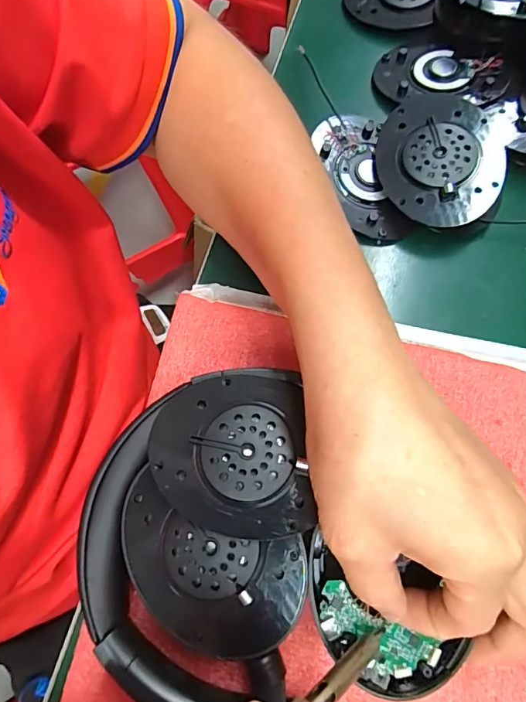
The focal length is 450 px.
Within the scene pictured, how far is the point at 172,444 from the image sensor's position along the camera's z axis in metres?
0.204

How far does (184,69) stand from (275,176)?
0.080m

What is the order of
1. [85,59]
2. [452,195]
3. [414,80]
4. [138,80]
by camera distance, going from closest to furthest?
[85,59]
[138,80]
[452,195]
[414,80]

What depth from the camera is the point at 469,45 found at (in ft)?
0.954

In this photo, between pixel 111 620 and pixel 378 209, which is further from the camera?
pixel 378 209

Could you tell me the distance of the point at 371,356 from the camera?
0.520 feet

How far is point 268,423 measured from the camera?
7.99 inches

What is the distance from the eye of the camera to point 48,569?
32.3cm

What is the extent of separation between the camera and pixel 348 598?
0.649 feet

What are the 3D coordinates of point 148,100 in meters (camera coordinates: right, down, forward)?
(-0.055, -0.120, 0.216)

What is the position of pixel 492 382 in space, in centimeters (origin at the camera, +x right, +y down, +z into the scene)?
(12.1, 1.6, 23.8)

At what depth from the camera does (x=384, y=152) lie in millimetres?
268

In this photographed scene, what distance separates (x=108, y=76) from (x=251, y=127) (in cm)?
6.4

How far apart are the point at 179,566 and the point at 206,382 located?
80 millimetres

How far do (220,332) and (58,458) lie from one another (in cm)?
13.0

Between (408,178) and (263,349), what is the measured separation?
0.131m

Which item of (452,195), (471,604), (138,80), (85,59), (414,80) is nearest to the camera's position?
(471,604)

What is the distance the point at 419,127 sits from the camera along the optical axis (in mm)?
265

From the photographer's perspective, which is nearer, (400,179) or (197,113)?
(197,113)

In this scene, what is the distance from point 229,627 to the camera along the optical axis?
188 millimetres

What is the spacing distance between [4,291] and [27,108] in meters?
0.080

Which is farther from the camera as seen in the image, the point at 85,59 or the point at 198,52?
the point at 198,52

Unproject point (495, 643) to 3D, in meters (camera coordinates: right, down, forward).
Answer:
(0.092, 0.116, 0.179)
